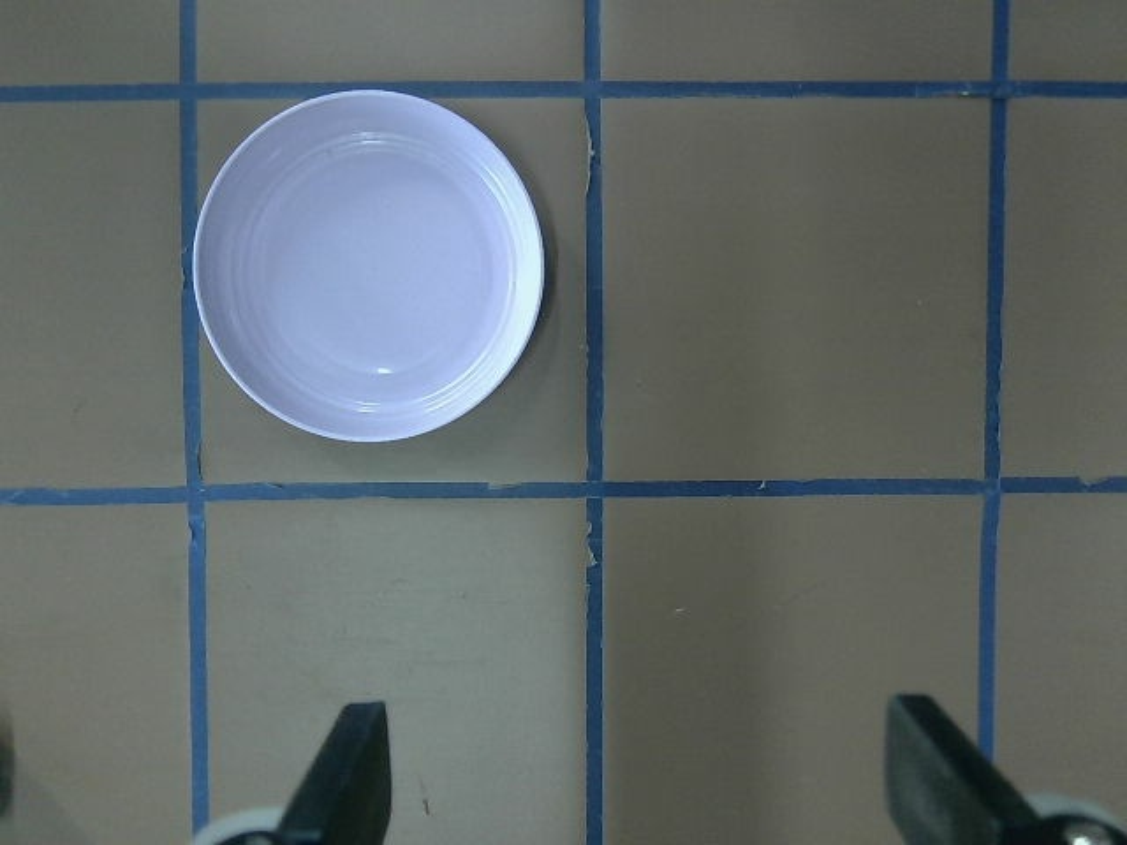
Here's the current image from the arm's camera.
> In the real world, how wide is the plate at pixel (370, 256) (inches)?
Around 8.0 inches across.
